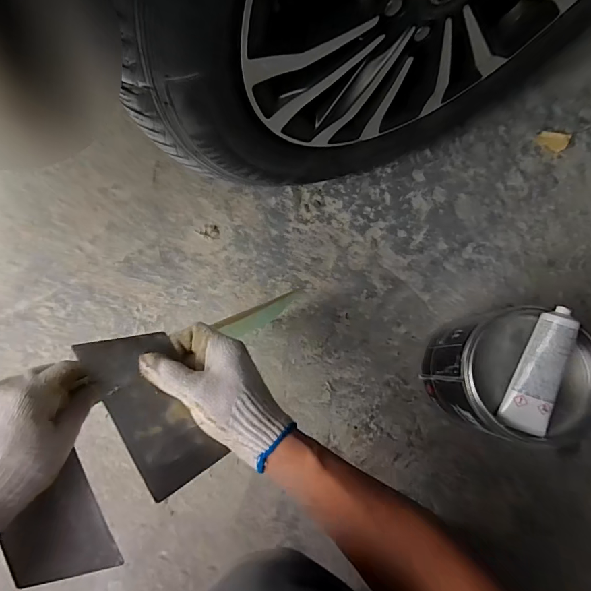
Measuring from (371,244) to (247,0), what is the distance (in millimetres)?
404

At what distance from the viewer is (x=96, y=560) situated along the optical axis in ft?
0.97

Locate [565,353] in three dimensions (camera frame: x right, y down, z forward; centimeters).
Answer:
(27.9, 6.0, 42.7)

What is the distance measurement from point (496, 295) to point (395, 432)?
257 millimetres

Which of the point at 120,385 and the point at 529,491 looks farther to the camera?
the point at 529,491

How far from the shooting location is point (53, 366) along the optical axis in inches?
12.01

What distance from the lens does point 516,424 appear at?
1.465 ft

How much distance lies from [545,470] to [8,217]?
90.4cm

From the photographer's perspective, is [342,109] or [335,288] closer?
[342,109]

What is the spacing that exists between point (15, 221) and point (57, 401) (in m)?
0.48

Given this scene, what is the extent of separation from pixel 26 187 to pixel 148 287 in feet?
0.89

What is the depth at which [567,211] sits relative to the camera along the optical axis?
0.64m

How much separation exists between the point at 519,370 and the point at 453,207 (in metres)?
0.29

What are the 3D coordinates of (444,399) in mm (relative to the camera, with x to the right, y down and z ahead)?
(189, 134, 516)

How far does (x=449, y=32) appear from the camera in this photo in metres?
0.41

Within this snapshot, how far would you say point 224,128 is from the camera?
1.207 ft

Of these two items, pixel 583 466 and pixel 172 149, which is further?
pixel 583 466

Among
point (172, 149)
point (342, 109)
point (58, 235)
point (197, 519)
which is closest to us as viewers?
point (172, 149)

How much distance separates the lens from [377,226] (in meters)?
0.63

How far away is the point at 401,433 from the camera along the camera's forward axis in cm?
57.5

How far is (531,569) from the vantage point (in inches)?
22.34

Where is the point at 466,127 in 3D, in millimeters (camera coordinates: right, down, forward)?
(273, -270, 652)

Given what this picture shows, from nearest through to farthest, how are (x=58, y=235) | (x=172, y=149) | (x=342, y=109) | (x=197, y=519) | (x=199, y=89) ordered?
(x=199, y=89) → (x=172, y=149) → (x=342, y=109) → (x=197, y=519) → (x=58, y=235)
